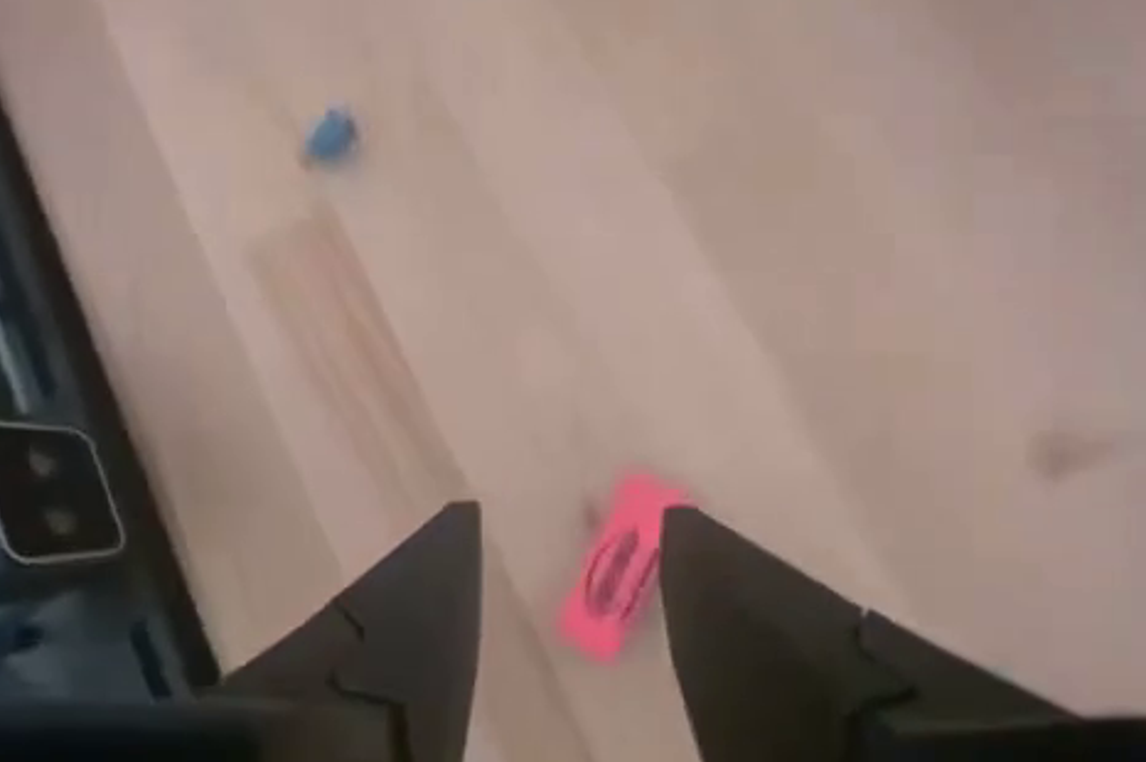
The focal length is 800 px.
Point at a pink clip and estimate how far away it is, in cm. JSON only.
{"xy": [613, 564], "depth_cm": 22.3}
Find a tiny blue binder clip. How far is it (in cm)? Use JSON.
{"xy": [330, 133], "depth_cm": 25.7}
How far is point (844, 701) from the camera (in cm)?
6.0
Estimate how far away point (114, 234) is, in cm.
27.3
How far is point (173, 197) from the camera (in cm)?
27.0
